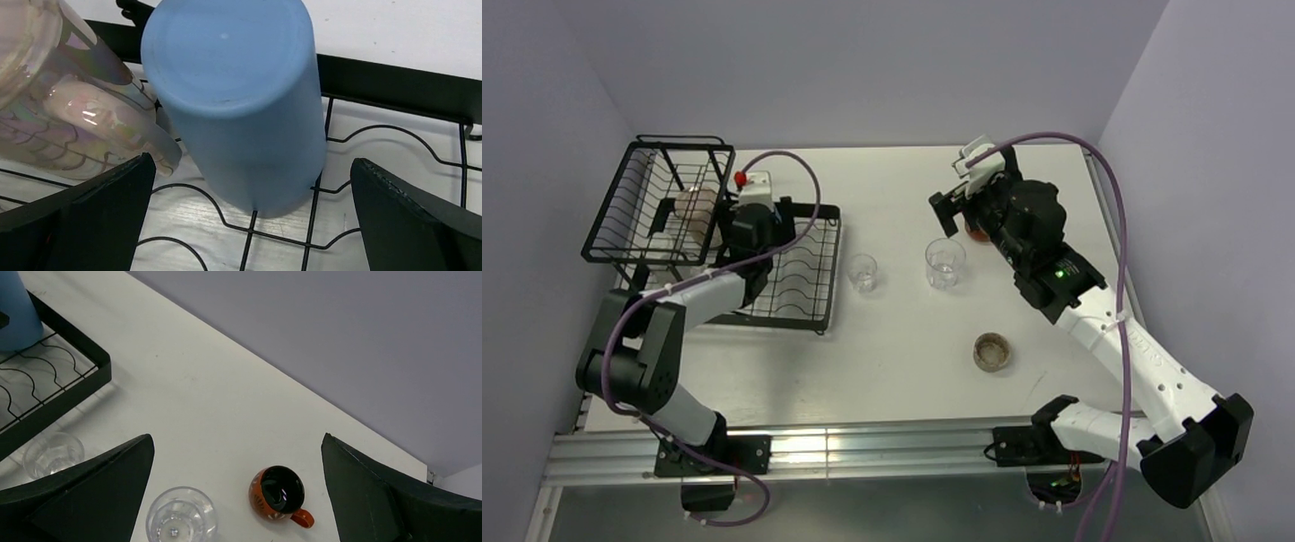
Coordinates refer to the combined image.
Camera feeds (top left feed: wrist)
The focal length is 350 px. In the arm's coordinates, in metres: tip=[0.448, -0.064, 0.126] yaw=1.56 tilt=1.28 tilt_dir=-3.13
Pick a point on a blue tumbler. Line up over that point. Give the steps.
Blue tumbler: at (234, 84)
Where the gripper would land: (254, 173)
Error right in the image ≈ -0.002 m
Error up in the image ≈ 0.015 m
Image right, in the arm's axes = (cos(yaw), sin(yaw)) = (cos(1.56), sin(1.56)) = (0.011, 1.000)
Image up, in the arm's axes = (-sin(yaw), cos(yaw)) = (-1.000, 0.011)
Move = error right × image right + error up × image up = -0.002 × (0.011, 1.000) + 0.015 × (-1.000, 0.011) = (-0.015, -0.002) m
Goal = tip + move = (0.448, -0.064) + (-0.015, -0.002) = (0.433, -0.066) m
Length of the move = √((-0.015)² + (-0.002)²) = 0.015 m
Already lined up (within 0.02 m)? 0.015 < 0.02, so yes
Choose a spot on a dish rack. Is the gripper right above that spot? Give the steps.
Dish rack: at (409, 80)
Where the gripper would land: (254, 173)
Error right in the image ≈ 0.090 m
Error up in the image ≈ 0.068 m
Image right, in the arm's axes = (cos(yaw), sin(yaw)) = (cos(1.56), sin(1.56)) = (0.011, 1.000)
Image up, in the arm's axes = (-sin(yaw), cos(yaw)) = (-1.000, 0.011)
Move = error right × image right + error up × image up = 0.090 × (0.011, 1.000) + 0.068 × (-1.000, 0.011) = (-0.067, 0.091) m
Goal = tip + move = (0.448, -0.064) + (-0.067, 0.091) = (0.381, 0.027) m
Length of the move = √((-0.067)² + 0.091²) = 0.113 m
Lined up (within 0.02 m)? 0.113 ≥ 0.02, so no
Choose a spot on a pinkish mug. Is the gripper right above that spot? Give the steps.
Pinkish mug: at (42, 84)
Where the gripper would land: (254, 173)
Error right in the image ≈ -0.091 m
Error up in the image ≈ 0.031 m
Image right, in the arm's axes = (cos(yaw), sin(yaw)) = (cos(1.56), sin(1.56)) = (0.011, 1.000)
Image up, in the arm's axes = (-sin(yaw), cos(yaw)) = (-1.000, 0.011)
Move = error right × image right + error up × image up = -0.091 × (0.011, 1.000) + 0.031 × (-1.000, 0.011) = (-0.032, -0.091) m
Goal = tip + move = (0.448, -0.064) + (-0.032, -0.091) = (0.416, -0.155) m
Length of the move = √((-0.032)² + (-0.091)²) = 0.096 m
Lined up (within 0.02 m)? 0.096 ≥ 0.02, so no
